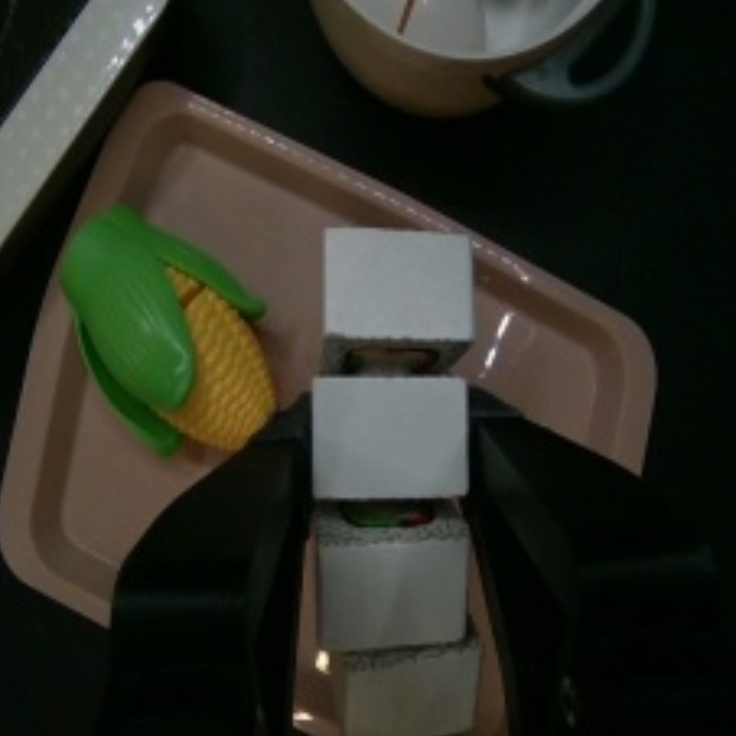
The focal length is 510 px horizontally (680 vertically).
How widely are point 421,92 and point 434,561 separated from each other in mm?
117

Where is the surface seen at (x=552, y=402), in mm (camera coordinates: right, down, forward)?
(74, 10, 209)

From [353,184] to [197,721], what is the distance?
0.158 meters

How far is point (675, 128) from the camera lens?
0.695 feet

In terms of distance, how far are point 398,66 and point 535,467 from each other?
0.355 ft

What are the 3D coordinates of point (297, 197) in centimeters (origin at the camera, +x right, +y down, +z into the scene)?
(-2.9, -5.3, 20.8)

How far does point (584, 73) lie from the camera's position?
0.159m

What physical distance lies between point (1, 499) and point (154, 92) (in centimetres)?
13.0

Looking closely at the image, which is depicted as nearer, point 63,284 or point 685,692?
point 685,692

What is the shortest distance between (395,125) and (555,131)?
0.066m

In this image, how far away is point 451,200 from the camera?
21.0cm

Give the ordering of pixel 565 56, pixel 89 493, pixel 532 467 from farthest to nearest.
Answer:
pixel 89 493 → pixel 565 56 → pixel 532 467

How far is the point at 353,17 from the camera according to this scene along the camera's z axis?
0.474 ft

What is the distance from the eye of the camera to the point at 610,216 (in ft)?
0.691

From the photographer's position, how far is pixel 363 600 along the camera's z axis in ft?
0.366

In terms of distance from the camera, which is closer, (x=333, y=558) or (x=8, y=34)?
(x=333, y=558)

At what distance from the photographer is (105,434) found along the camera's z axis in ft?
0.671

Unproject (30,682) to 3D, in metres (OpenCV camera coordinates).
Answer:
(-0.136, 0.095, 0.205)

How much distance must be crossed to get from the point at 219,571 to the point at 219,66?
18.5 centimetres

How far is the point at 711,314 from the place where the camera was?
210 mm

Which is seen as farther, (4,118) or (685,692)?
(4,118)

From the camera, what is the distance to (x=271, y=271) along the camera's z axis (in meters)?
0.208

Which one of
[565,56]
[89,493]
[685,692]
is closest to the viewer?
[685,692]
